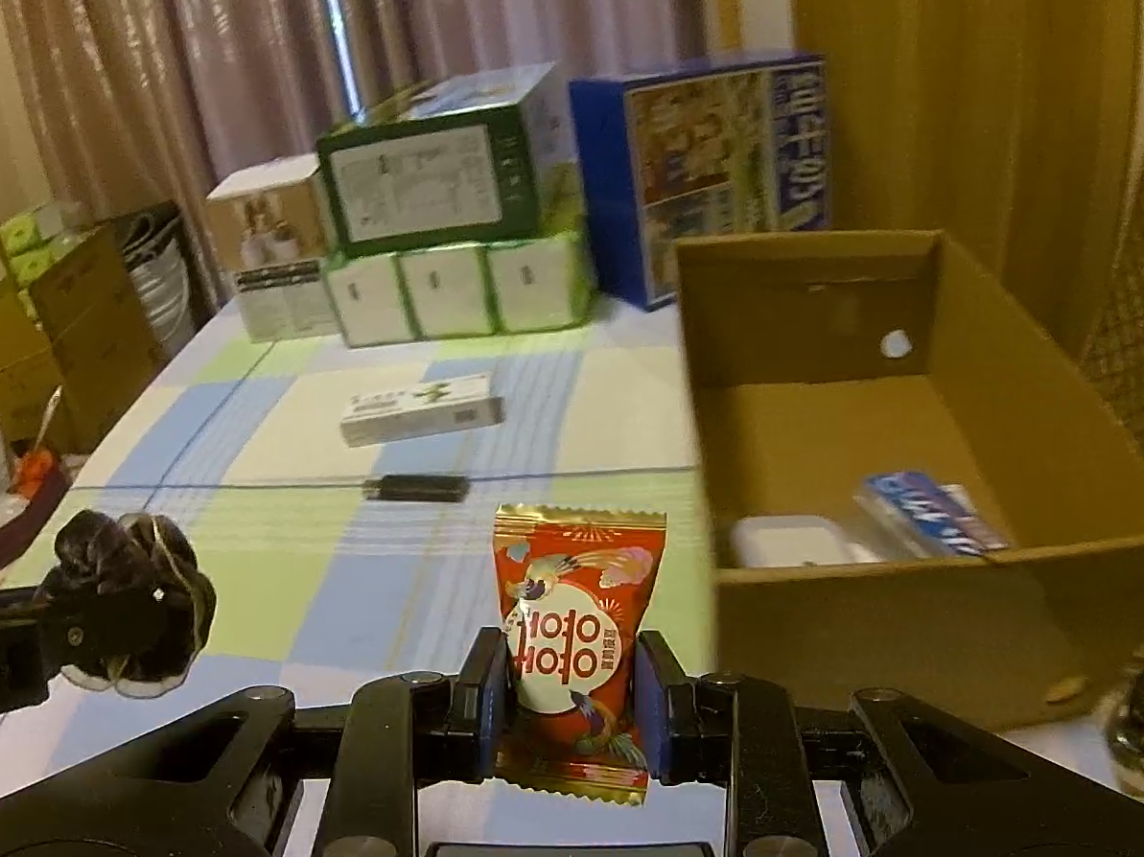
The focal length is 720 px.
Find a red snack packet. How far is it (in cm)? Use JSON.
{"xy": [572, 571], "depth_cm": 14.3}
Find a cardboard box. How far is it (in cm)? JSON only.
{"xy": [807, 403], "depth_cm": 53.3}
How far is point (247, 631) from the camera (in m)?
0.427
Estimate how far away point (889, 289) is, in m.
0.495
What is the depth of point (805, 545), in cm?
32.8
